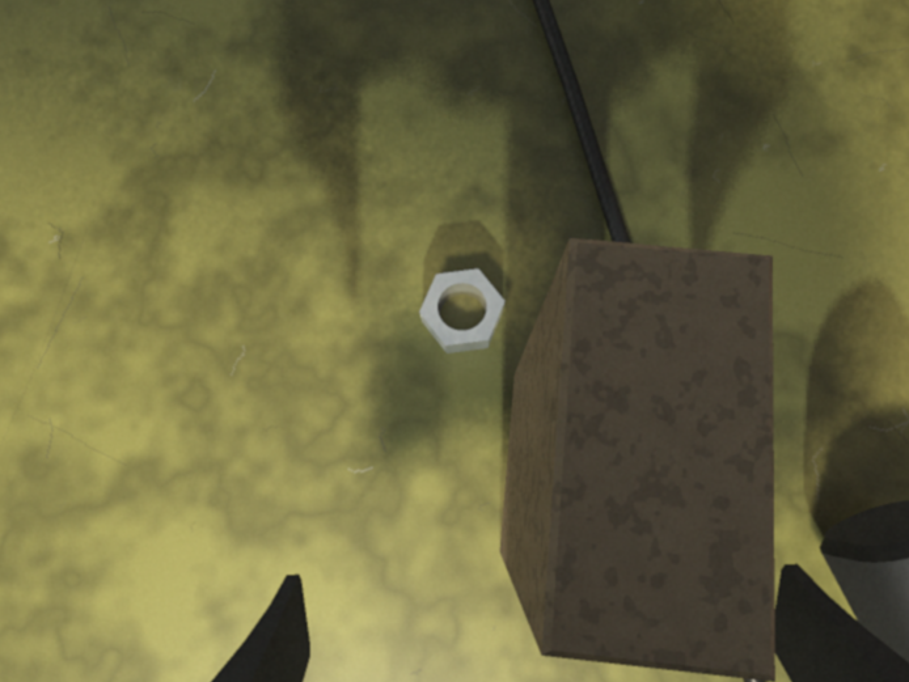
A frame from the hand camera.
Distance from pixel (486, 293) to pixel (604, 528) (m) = 0.101
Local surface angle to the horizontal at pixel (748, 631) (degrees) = 0
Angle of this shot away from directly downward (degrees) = 13
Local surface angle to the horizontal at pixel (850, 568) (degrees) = 90
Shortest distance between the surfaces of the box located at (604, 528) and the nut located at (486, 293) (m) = 0.010
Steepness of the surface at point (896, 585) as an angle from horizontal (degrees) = 63
